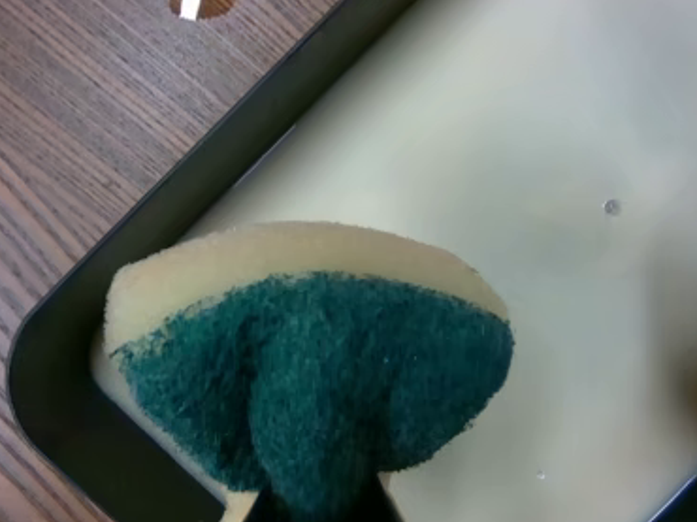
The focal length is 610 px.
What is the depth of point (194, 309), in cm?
7.8
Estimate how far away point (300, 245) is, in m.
0.086
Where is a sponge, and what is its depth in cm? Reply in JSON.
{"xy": [311, 340], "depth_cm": 7.9}
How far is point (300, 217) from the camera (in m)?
0.187
